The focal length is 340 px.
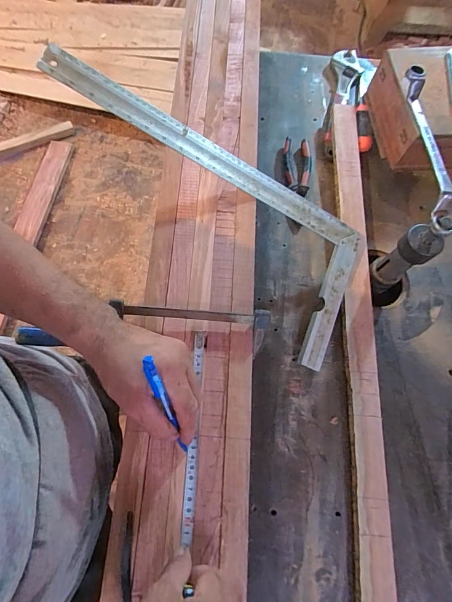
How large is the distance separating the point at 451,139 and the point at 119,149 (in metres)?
1.368

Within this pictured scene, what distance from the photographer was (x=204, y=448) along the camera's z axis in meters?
0.394

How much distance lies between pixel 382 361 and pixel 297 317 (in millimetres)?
142

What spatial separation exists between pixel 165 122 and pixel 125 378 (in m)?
0.339

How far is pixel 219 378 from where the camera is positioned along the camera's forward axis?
41.7 centimetres

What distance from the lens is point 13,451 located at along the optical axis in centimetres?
25.2

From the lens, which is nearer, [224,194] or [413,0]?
[224,194]

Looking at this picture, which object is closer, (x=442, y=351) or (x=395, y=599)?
(x=395, y=599)

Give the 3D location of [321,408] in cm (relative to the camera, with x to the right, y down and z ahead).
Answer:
(13.5, 15.2, 51.0)

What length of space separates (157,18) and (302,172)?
5.367 ft

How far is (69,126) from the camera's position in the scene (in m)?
1.528

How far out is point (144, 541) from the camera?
359 millimetres

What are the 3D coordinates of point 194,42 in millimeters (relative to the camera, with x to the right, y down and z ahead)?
(-56, -462, 591)

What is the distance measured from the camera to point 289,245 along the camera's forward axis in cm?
59.4

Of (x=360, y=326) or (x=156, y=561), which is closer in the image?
(x=156, y=561)

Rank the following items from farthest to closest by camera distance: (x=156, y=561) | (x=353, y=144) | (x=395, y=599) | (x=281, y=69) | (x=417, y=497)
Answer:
(x=281, y=69) → (x=353, y=144) → (x=417, y=497) → (x=395, y=599) → (x=156, y=561)

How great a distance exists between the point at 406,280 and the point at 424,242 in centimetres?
14.8

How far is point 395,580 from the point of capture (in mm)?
440

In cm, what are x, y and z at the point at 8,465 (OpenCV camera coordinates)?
(-15.7, 11.8, 24.6)

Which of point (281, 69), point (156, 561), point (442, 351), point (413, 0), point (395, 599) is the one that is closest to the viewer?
point (156, 561)

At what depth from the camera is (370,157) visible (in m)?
0.670

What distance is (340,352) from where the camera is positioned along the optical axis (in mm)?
529

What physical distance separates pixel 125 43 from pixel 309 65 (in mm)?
1323
